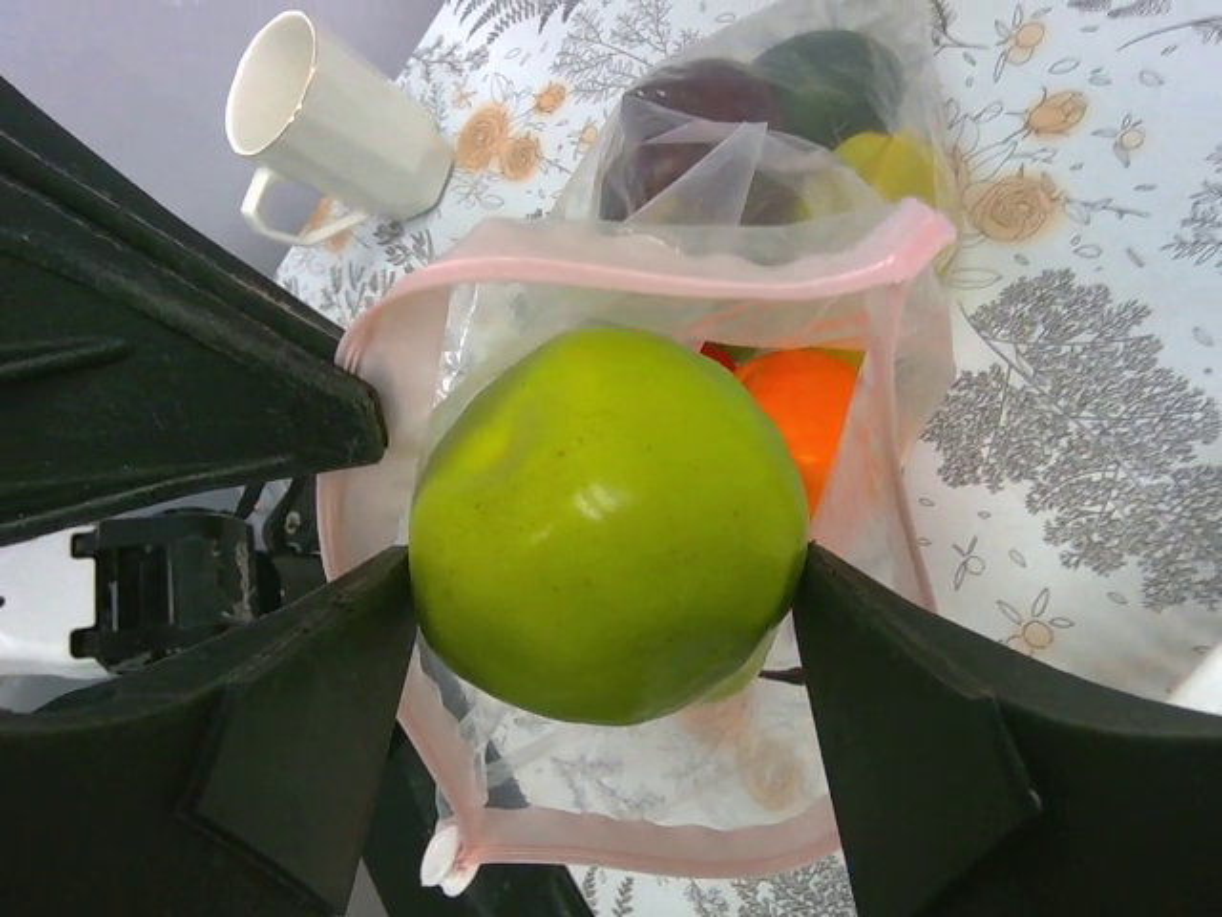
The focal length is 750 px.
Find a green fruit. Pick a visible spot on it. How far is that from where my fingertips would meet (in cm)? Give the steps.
Where the fingertips would meet: at (604, 563), depth ≈ 14.9 cm
Green fruit: at (608, 520), depth ≈ 11.1 cm
Ahead = object depth - fingertip depth = 11.1 - 14.9 = -3.8 cm
Right of the fingertips ≈ 0.1 cm
Down from the fingertips ≈ -1.1 cm
Straight-line distance = sqrt(ahead^2 + right^2 + down^2) = sqrt((-3.8)^2 + 0.1^2 + (-1.1)^2) = 4.0 cm
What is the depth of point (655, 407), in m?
0.114
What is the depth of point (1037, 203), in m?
0.291
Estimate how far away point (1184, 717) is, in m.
0.068
